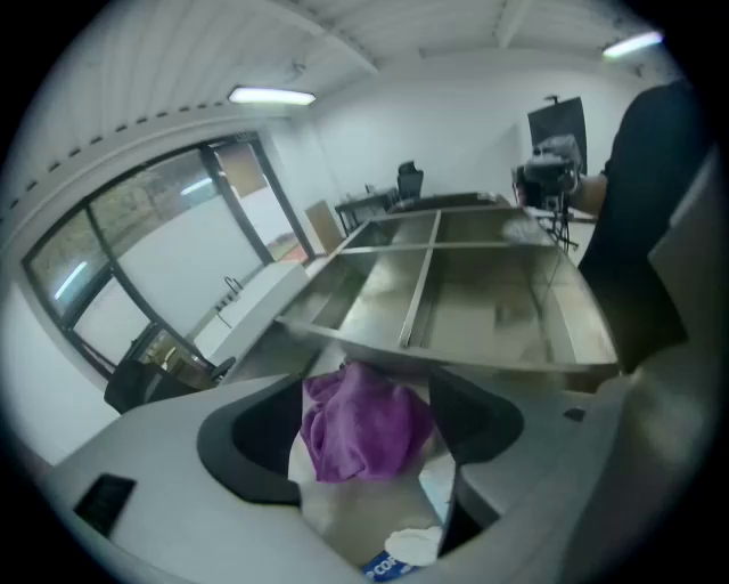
the cart at 422,298 depth ... 0.2 m
point 401,169 depth ... 1.9 m
point 269,270 depth ... 2.0 m
point 314,316 depth ... 0.3 m
point 288,252 depth ... 2.6 m
point 382,146 depth ... 2.0 m
point 256,309 depth estimate ... 1.5 m
